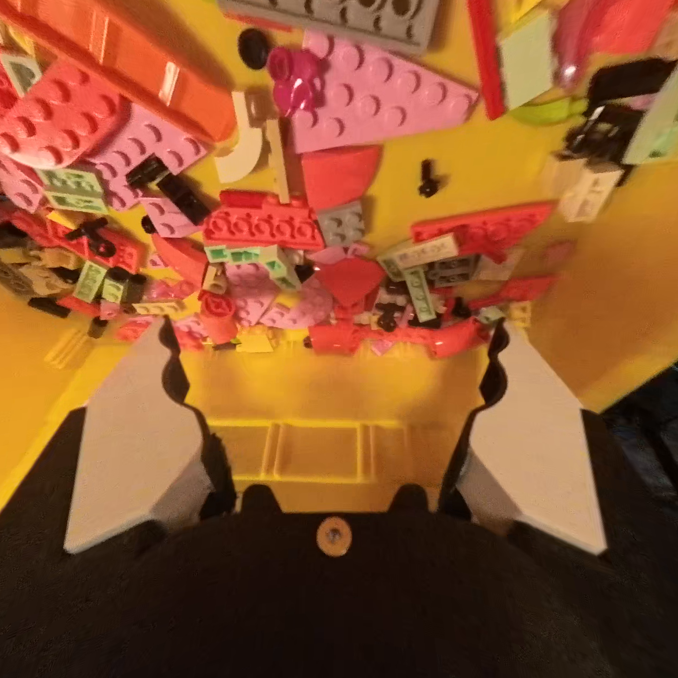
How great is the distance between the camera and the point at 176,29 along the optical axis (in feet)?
0.242

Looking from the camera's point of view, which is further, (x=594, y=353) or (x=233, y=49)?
(x=594, y=353)

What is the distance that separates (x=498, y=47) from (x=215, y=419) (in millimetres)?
179

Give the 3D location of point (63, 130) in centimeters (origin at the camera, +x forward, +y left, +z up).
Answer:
(8.4, 8.0, 6.0)

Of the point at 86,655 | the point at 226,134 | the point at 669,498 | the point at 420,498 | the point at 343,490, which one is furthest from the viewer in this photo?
the point at 669,498

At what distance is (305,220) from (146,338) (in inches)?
2.83

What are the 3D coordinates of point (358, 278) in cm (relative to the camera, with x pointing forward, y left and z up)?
(13.2, -0.8, 2.7)

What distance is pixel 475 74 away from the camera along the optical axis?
7.9cm

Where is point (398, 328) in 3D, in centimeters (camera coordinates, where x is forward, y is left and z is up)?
(16.1, -3.2, 0.5)

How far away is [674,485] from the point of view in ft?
5.187

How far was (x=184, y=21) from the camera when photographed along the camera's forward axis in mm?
73

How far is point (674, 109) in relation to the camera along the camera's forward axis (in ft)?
0.244

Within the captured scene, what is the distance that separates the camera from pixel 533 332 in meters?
0.149

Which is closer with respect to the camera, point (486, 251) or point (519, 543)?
point (519, 543)

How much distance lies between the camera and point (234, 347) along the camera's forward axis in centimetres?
18.0

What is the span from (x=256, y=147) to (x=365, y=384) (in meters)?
0.124

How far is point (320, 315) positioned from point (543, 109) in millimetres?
112

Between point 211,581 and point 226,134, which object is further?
point 226,134

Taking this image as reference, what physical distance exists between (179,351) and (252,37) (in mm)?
101

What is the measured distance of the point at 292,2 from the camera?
0.215ft

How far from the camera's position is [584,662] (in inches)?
1.53

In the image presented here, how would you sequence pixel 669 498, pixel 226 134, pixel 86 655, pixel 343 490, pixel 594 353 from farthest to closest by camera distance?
pixel 669 498 → pixel 343 490 → pixel 594 353 → pixel 226 134 → pixel 86 655

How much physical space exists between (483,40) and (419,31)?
0.054 feet
